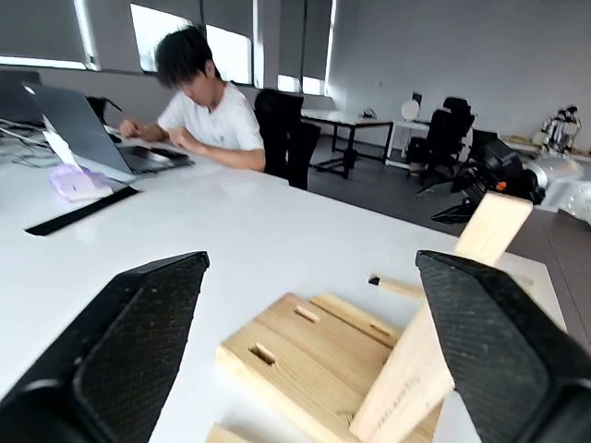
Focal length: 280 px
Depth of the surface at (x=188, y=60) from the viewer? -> Roughly 37 in from the viewpoint.
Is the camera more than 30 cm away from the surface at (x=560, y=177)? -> Yes
